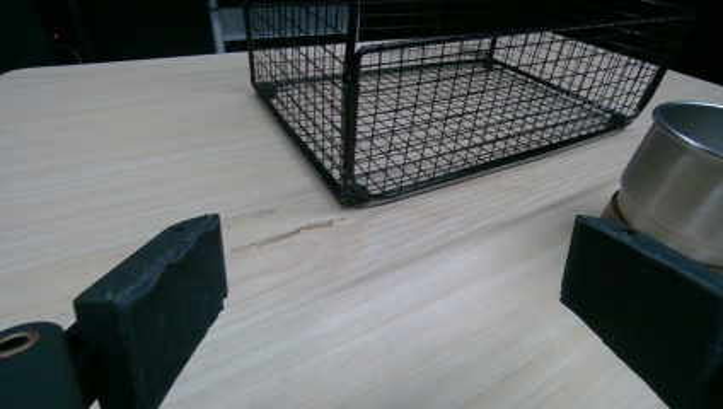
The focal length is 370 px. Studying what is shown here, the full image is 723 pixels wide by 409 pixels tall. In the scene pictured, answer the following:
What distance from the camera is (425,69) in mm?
470

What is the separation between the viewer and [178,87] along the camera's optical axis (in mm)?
373

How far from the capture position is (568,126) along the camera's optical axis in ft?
1.18

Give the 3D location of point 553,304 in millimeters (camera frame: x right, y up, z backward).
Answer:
(99, -51, -190)

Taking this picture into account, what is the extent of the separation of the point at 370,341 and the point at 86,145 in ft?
0.87

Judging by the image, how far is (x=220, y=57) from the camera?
17.83 inches

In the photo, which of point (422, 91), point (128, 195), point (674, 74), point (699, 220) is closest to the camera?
point (699, 220)

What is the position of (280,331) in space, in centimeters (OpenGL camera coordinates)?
(-3.7, -5.8, -16.9)

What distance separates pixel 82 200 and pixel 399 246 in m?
0.20

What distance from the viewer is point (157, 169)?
0.859ft

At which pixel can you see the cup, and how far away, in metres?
(677, 174), 0.163 metres

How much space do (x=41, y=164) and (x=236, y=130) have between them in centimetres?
13.6

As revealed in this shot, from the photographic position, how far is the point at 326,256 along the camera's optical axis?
0.21 meters

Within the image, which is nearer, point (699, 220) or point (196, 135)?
point (699, 220)

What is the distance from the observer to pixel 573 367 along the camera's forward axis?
163 millimetres

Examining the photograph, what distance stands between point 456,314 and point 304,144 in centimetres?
16.8

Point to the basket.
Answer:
[444, 103]

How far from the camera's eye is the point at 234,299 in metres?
0.18

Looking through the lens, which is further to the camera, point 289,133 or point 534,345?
point 289,133
